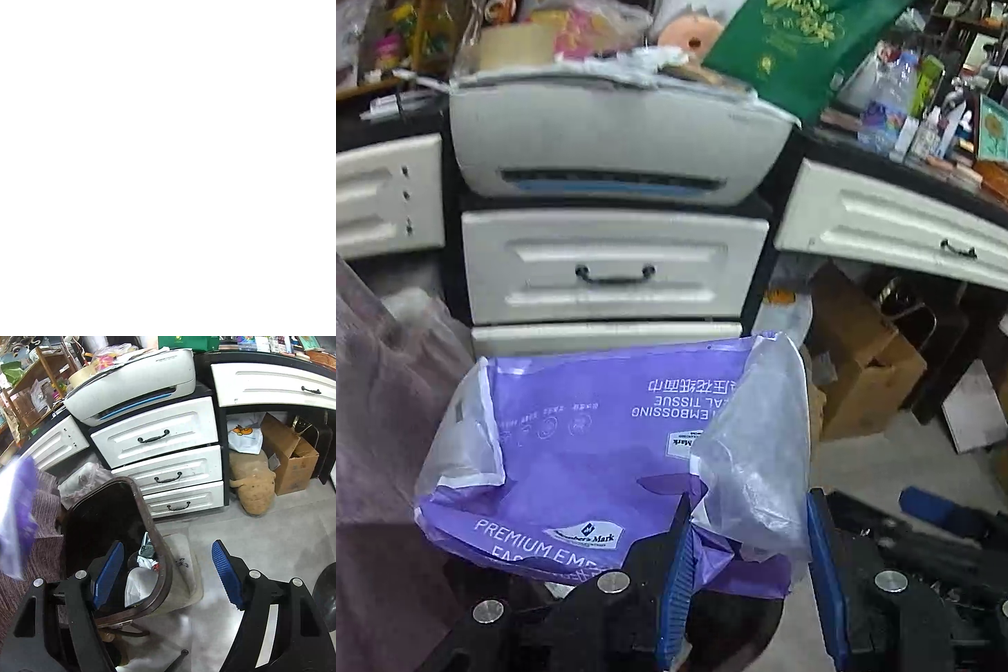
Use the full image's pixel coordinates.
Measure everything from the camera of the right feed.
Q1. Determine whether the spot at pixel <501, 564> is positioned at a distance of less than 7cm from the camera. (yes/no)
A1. no

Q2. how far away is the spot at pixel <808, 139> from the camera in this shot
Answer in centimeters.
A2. 52.7cm

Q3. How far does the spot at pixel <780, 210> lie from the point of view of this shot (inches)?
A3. 23.5in

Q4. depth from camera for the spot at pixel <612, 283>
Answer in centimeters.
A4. 60.4cm

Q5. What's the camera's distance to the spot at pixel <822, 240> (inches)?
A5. 25.0in

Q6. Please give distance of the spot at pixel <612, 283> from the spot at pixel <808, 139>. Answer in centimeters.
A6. 34.3cm

